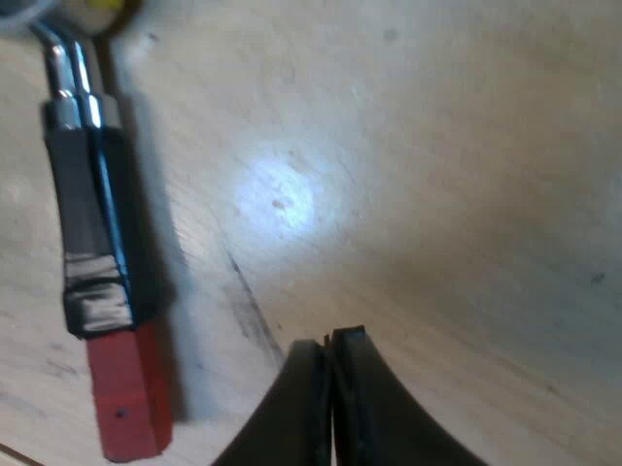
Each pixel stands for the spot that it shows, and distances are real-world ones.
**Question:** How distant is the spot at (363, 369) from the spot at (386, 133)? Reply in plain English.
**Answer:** 136 mm

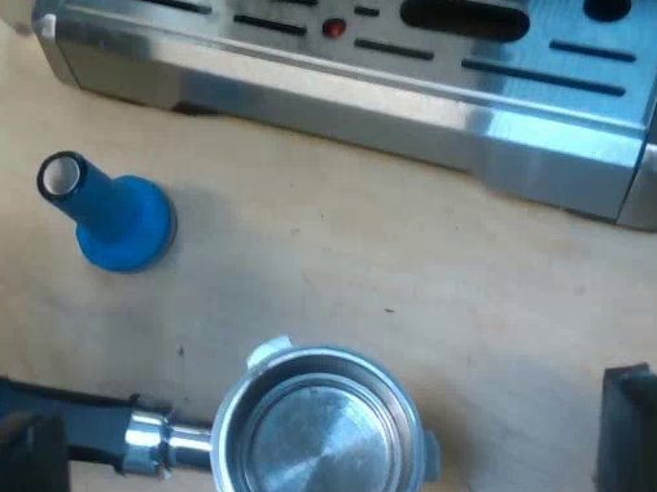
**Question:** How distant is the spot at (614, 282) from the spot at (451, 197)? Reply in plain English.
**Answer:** 83 mm

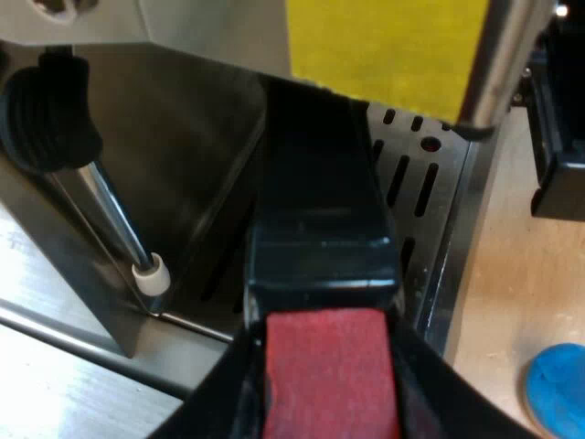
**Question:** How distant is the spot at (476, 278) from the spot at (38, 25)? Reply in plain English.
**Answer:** 276 mm

